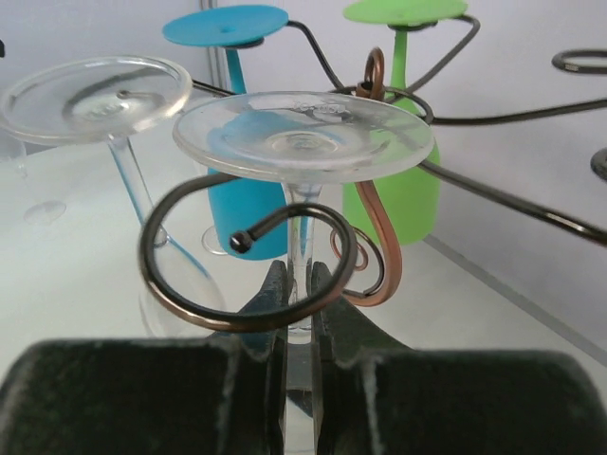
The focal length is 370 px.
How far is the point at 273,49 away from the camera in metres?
0.73

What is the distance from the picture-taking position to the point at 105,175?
0.68 m

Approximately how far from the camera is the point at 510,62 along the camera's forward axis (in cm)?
40.3

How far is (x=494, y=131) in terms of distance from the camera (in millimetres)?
450

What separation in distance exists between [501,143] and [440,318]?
0.23 metres

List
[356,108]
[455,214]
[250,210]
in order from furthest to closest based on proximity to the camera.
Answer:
[455,214]
[250,210]
[356,108]

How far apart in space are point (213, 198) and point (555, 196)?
38.7 centimetres

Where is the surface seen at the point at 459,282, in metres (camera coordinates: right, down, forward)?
(0.213, 0.076, 0.513)

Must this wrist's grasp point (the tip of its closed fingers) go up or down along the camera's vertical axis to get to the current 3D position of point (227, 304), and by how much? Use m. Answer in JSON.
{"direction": "down", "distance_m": 0.082}

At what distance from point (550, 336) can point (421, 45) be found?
1.320 feet

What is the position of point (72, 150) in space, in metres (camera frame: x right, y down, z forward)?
(-0.473, -0.156, 0.741)

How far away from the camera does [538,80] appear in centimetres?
39.0

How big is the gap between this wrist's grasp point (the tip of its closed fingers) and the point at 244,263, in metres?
0.39

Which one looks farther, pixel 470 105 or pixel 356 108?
pixel 470 105

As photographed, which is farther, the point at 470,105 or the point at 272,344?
the point at 470,105

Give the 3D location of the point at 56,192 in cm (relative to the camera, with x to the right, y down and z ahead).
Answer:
(-43.3, -6.0, 63.4)

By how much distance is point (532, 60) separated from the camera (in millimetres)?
386

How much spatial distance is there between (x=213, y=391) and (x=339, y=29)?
632mm

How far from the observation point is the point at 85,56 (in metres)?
0.75

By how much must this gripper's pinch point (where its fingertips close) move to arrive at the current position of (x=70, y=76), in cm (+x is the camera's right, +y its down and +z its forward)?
(-9.9, -8.1, 0.7)

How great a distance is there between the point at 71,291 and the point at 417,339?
0.45 m

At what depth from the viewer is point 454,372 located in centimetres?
3.2

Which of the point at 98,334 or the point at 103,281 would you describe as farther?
the point at 103,281

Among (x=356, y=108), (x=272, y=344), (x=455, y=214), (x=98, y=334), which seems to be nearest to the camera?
(x=272, y=344)

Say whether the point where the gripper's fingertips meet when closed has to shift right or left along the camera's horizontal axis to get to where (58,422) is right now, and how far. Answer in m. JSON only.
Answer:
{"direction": "left", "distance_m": 0.018}

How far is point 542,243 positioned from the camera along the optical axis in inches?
18.11

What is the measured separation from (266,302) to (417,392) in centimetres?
7.2
